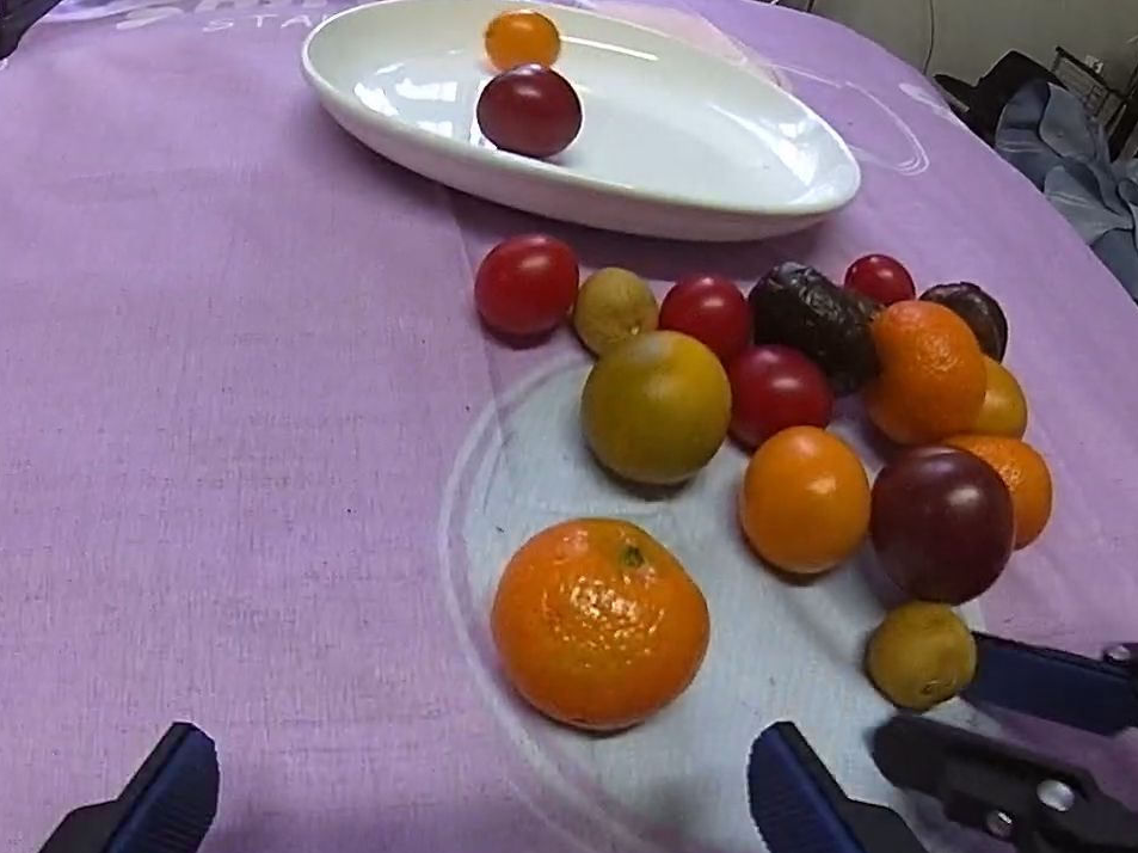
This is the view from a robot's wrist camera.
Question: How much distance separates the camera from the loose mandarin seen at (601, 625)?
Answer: 0.13 m

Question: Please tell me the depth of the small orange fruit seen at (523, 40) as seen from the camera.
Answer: 0.30 m

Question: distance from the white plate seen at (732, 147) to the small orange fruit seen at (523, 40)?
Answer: 0.12 m

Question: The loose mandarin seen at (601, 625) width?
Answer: 0.04 m

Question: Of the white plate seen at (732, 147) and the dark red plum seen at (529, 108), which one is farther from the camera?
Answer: the white plate

